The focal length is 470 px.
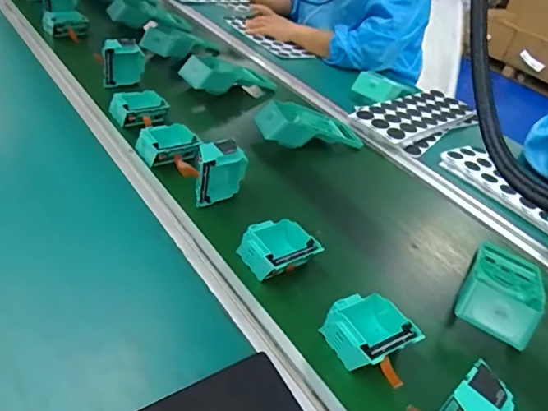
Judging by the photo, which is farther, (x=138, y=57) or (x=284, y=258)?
(x=138, y=57)

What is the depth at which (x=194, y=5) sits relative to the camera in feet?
4.683

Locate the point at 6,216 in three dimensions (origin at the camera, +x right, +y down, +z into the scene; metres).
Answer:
(-0.522, 0.022, 0.915)

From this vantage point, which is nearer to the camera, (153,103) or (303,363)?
(303,363)

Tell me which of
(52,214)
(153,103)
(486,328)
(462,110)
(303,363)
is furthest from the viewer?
(462,110)

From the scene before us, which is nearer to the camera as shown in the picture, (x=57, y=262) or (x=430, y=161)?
(x=430, y=161)

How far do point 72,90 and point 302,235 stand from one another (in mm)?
553

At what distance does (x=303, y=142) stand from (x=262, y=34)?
57.7 centimetres

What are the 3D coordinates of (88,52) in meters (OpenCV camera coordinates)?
(-0.438, -0.362, 1.105)

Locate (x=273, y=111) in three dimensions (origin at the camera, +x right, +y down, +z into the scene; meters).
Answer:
(-0.001, -0.158, 0.787)

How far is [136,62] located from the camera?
87.8 cm

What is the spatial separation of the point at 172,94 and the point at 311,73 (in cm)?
38.2

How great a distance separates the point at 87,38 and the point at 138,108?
46.4cm

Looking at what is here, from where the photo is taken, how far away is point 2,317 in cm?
95.6

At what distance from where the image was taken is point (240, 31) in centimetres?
127.8

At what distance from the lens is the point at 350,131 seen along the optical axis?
86.0 centimetres

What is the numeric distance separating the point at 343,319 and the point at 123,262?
0.590 m

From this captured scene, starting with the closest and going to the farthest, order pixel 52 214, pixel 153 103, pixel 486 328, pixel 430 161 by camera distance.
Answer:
pixel 486 328 → pixel 153 103 → pixel 430 161 → pixel 52 214

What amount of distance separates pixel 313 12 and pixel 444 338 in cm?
103.5

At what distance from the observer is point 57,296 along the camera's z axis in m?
0.947

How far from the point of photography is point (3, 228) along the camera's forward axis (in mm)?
923

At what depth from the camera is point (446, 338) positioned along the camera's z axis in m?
0.525

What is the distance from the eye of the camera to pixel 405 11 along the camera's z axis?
1.117 metres
